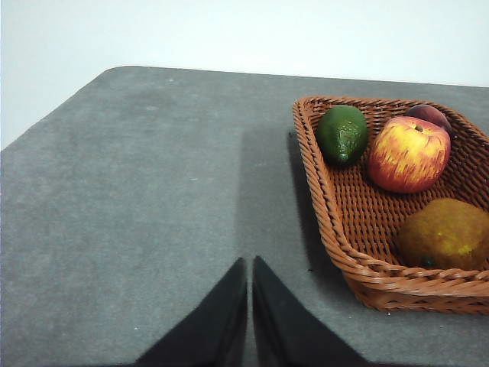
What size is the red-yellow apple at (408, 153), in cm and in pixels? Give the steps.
True size ≈ 7.5 cm
Edge pixels: (396, 192), (420, 119)
Size in the image = √((420 − 396)² + (192 − 119)²) = 77 px
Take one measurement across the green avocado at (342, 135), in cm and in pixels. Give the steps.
True size ≈ 6.9 cm
Edge pixels: (333, 106), (352, 164)
Size in the image = √((352 − 333)² + (164 − 106)²) = 61 px
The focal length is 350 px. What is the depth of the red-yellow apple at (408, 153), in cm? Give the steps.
Distance = focal length × true size / size in the image = 350 × 7.5 / 77 = 34.1 cm
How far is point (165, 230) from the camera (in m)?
0.30
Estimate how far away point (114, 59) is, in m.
0.68
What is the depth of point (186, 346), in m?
0.07
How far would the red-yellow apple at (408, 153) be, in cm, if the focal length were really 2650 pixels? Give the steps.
Distance = focal length × true size / size in the image = 2650 × 7.5 / 77 = 258.1 cm
